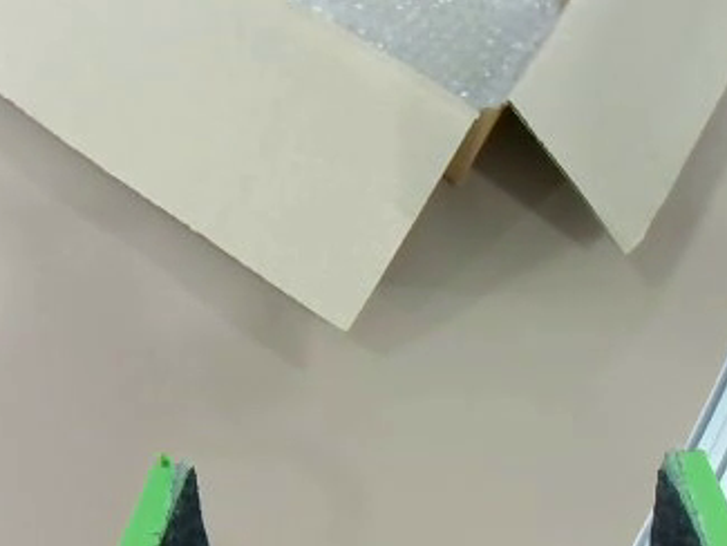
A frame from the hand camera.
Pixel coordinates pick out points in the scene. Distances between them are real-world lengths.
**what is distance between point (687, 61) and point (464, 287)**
It comes to 178 mm.

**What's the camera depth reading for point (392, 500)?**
About 418 mm from the camera.

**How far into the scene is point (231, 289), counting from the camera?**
About 440 mm from the camera.

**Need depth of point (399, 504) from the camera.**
About 418 mm.

